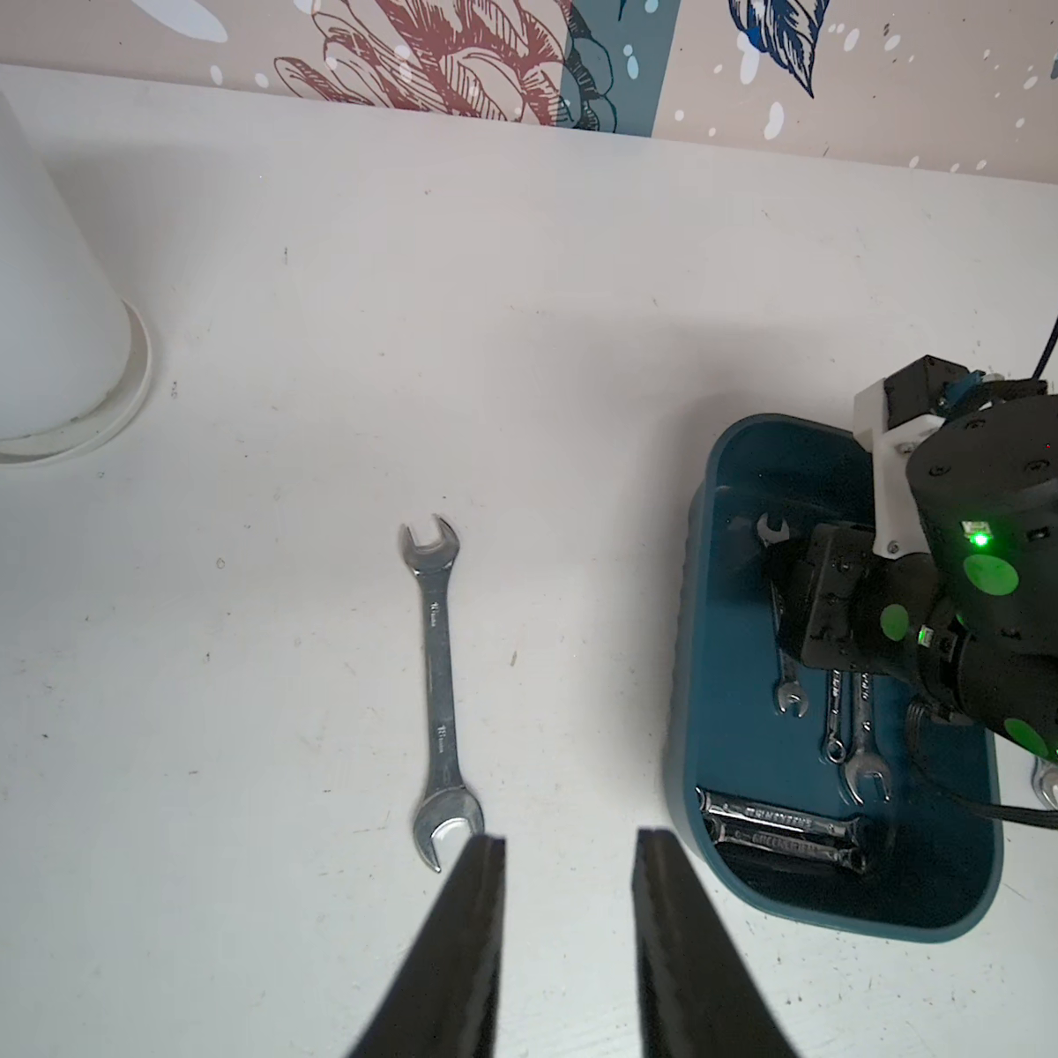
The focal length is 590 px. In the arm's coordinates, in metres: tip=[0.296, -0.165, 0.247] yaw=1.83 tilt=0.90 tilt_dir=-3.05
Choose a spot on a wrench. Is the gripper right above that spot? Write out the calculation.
Wrench: at (446, 802)
Going straight down, the gripper lands at: (483, 815)
Gap right in the picture ~ -0.019 m
Gap up in the picture ~ 0.006 m
Picture right, in the arm's axes = (cos(yaw), sin(yaw)) = (cos(1.83), sin(1.83)) = (-0.256, 0.967)
Picture up, in the arm's axes = (-sin(yaw), cos(yaw)) = (-0.967, -0.256)
Move = gap right * picture right + gap up * picture up = -0.019 * (-0.256, 0.967) + 0.006 * (-0.967, -0.256) = (-0.001, -0.020) m
Target = tip + move = (0.296, -0.165) + (-0.001, -0.020) = (0.295, -0.185) m
Length of the move = sqrt((-0.001)**2 + (-0.020)**2) = 0.02002 m
Lined up (within 0.02 m)? 0.02002 >= 0.02, so no
